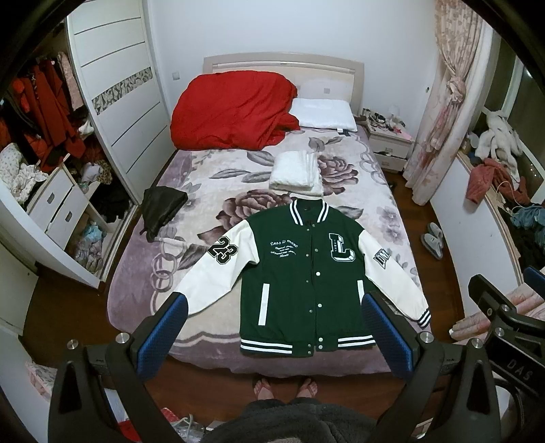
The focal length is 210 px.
distance from camera to the spot at column 309, row 183 = 1.0 m
camera depth of the spot at column 103, row 209 = 1.2 m
farthest of the spot at column 290, row 66 and the spot at column 244, row 243 = the spot at column 290, row 66
depth difference (the spot at column 275, row 71 farther than the spot at column 307, row 241) = 0.5 m
the spot at column 169, row 105 distance to camera = 1.6 m
